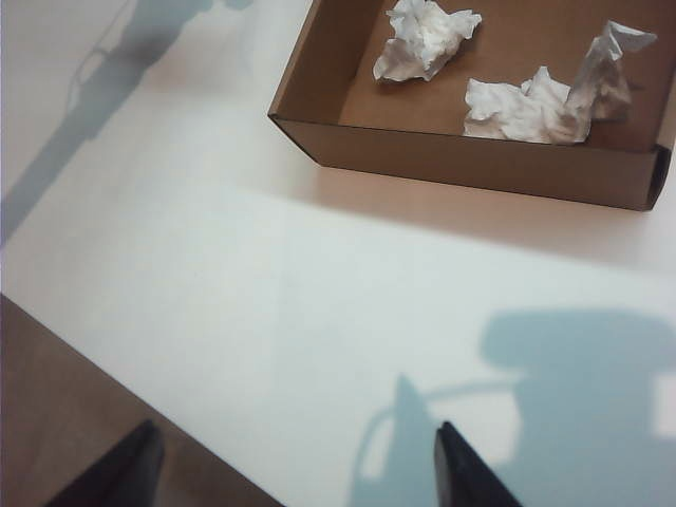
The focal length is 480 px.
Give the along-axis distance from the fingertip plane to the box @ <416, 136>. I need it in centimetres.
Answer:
17.6 cm
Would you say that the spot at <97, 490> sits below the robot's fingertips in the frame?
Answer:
yes
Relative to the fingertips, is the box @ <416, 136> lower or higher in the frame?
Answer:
higher
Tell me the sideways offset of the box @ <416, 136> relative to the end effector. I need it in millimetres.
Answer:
right by 42 mm
